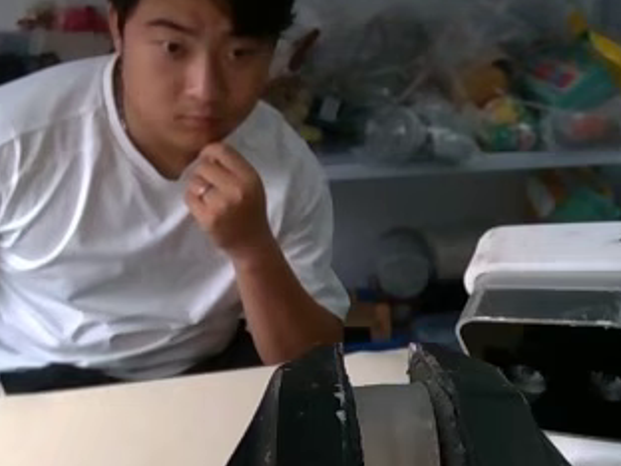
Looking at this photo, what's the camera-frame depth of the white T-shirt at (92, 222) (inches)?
35.7
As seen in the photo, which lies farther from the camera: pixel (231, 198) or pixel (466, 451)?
pixel (231, 198)
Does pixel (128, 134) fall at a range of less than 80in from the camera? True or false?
True.
